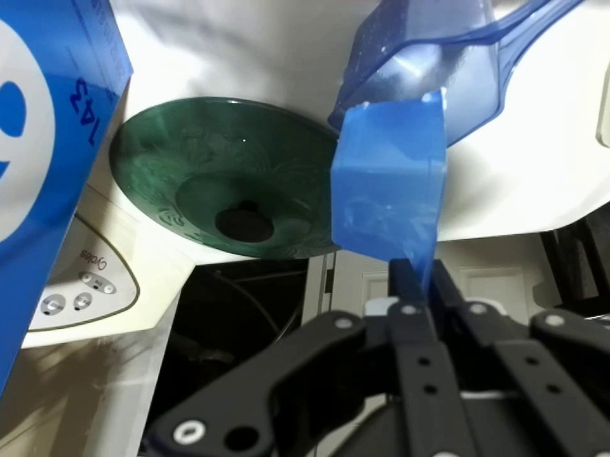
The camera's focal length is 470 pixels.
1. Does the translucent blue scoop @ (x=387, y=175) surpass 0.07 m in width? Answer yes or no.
no
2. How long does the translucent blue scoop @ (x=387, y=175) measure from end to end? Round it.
roughly 0.06 m
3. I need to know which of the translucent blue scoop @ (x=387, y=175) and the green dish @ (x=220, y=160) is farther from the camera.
the green dish
